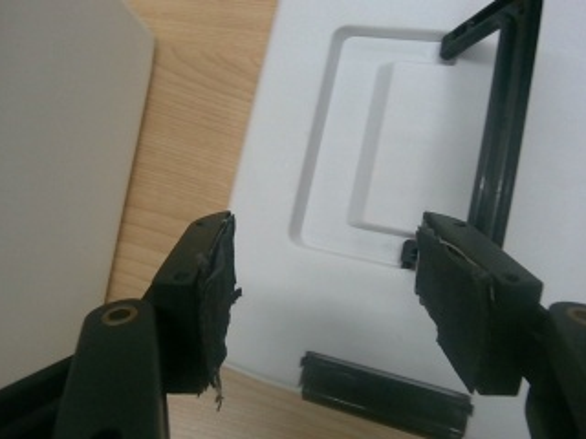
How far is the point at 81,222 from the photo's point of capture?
0.202 metres

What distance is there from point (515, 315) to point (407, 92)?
0.442 feet

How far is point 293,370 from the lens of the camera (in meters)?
0.175

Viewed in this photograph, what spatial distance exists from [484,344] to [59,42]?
0.197 meters

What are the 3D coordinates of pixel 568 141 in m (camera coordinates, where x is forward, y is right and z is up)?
(0.163, 0.113, 0.032)

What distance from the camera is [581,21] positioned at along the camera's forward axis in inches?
6.61

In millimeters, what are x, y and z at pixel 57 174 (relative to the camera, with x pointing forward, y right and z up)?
(182, -108, 21)

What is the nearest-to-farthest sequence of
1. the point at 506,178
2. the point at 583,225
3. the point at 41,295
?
the point at 506,178 → the point at 583,225 → the point at 41,295

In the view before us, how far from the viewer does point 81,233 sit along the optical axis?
0.203 metres

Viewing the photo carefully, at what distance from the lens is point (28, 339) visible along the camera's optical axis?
0.587 feet

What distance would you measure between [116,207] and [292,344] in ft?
0.423

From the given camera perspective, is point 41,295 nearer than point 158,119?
Yes

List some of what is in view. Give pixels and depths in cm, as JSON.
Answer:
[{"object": "black handle", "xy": [499, 138], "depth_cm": 13.2}, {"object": "black latch", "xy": [381, 392], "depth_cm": 16.5}]

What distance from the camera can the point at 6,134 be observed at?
0.154m

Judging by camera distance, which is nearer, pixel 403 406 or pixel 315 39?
pixel 403 406

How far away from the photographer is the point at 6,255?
0.162m

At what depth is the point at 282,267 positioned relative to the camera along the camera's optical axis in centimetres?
18.3

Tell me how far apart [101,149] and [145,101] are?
0.053m
